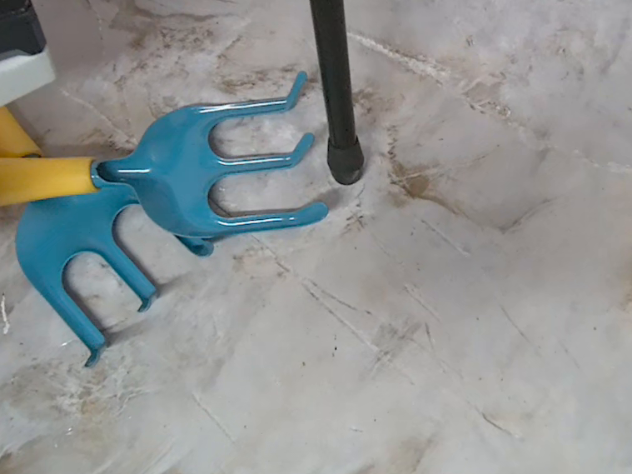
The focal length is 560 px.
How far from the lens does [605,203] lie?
26.6cm

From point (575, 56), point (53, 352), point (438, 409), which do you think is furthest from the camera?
point (53, 352)

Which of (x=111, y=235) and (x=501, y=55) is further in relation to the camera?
(x=111, y=235)

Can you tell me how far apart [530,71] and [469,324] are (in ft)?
0.45

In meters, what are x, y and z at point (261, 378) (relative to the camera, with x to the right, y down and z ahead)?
(-0.023, 0.064, 0.288)

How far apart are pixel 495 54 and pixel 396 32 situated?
0.06 meters

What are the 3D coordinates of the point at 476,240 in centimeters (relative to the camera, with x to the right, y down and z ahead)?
(8.4, 0.2, 27.8)

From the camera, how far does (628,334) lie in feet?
0.81

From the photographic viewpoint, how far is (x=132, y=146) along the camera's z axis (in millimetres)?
337

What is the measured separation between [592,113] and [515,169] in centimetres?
5.3

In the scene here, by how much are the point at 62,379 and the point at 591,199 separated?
27.7 centimetres

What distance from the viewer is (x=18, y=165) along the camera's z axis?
317 mm

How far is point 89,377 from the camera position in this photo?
1.015 feet

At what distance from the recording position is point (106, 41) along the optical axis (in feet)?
1.18

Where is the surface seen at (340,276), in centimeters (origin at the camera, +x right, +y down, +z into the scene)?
(1.5, 1.8, 29.2)

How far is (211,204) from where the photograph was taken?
0.32 m

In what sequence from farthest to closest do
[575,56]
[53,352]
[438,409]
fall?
[53,352]
[575,56]
[438,409]

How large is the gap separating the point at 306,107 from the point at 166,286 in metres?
0.11

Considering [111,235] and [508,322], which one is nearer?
[508,322]

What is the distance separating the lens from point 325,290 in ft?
0.96

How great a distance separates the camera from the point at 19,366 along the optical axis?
0.32 meters

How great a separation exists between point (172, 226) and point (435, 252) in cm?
13.2

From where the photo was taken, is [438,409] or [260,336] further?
[260,336]
